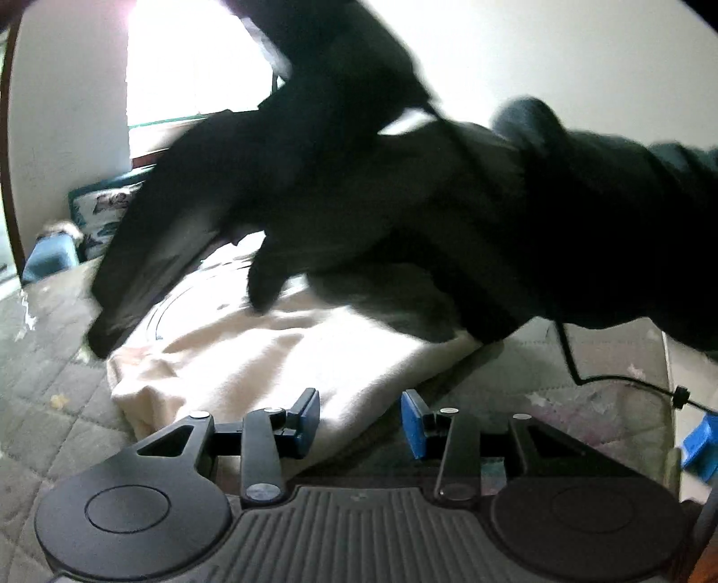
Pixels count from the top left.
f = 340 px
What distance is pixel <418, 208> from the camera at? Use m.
Close to 0.095 m.
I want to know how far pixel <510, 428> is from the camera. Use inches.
Pixel <510, 428> sits about 3.5 in away.
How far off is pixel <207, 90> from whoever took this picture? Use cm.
I'd say 200.9 cm.
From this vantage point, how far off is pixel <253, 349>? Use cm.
About 20.7 cm from the camera.
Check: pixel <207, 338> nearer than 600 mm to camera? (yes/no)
Yes
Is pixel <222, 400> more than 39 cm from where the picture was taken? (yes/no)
No
